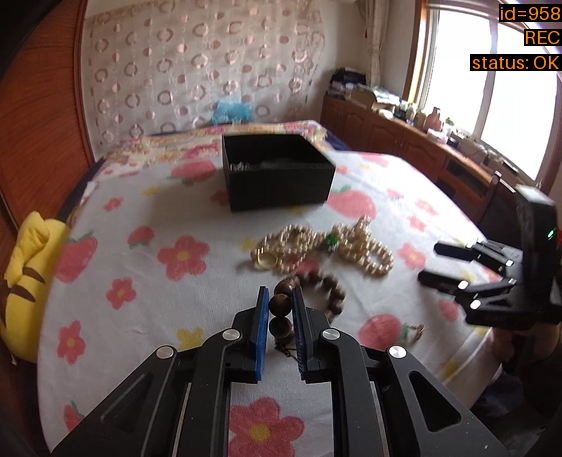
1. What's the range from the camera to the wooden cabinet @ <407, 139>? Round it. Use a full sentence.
The wooden cabinet @ <407, 139> has a depth from the camera of 1.2 metres.
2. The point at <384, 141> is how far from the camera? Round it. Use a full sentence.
The point at <384, 141> appears at a camera distance of 1.4 metres.
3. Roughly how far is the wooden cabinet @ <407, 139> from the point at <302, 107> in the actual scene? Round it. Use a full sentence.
The estimated distance from the point at <302, 107> to the wooden cabinet @ <407, 139> is 1.2 metres.
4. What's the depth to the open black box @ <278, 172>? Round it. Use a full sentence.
Seen from the camera, the open black box @ <278, 172> lies at a depth of 0.2 metres.
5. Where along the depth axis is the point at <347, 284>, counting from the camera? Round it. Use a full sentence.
In camera coordinates, the point at <347, 284> has a depth of 0.2 metres.
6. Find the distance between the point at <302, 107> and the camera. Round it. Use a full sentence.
Seen from the camera, the point at <302, 107> lies at a depth of 2.0 metres.
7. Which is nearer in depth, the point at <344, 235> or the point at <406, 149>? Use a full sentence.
Of the point at <344, 235> and the point at <406, 149>, the shallower in depth is the point at <344, 235>.
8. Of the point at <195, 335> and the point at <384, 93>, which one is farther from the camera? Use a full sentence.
Measured from the camera, the farther of the point at <384, 93> and the point at <195, 335> is the point at <384, 93>.
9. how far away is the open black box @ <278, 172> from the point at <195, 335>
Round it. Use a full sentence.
The point at <195, 335> and the open black box @ <278, 172> sit about 0.2 metres from each other.
